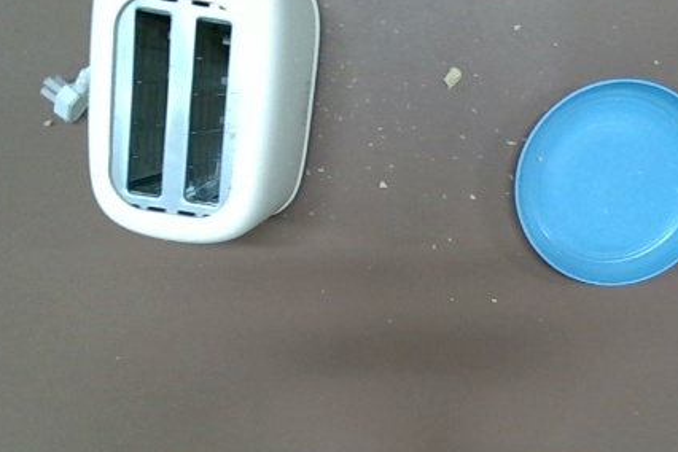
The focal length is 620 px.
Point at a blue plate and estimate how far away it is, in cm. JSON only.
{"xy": [618, 179], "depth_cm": 60.5}
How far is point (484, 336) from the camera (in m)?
0.647
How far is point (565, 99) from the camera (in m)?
0.565
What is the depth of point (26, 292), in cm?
62.6
